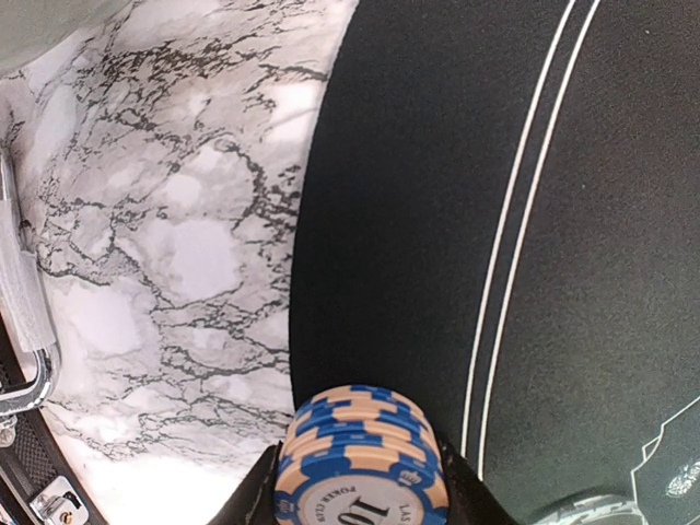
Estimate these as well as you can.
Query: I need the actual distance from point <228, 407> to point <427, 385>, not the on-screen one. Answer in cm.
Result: 5.7
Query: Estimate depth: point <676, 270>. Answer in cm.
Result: 7.5
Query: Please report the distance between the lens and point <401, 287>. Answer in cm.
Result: 8.3
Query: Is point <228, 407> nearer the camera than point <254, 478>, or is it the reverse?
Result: point <254, 478>
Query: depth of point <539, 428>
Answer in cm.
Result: 8.8
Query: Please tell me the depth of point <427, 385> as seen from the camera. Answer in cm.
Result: 8.8
